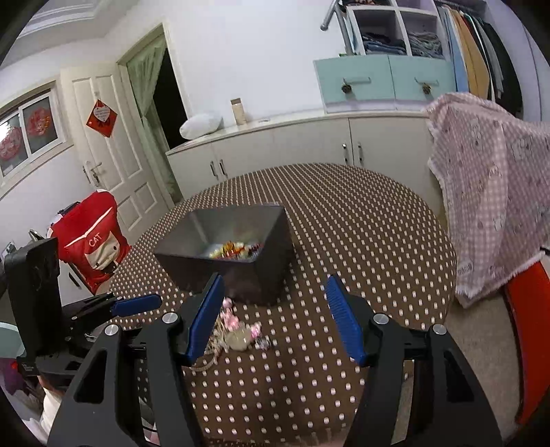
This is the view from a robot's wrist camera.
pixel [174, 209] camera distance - 19.1 inches
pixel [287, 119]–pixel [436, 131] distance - 28.9 inches
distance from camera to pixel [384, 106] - 31.9 inches
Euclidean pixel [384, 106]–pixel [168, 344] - 44.2 inches
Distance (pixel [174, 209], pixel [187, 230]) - 9.7 inches
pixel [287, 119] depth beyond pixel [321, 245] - 28.8 inches
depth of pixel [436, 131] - 26.5 inches
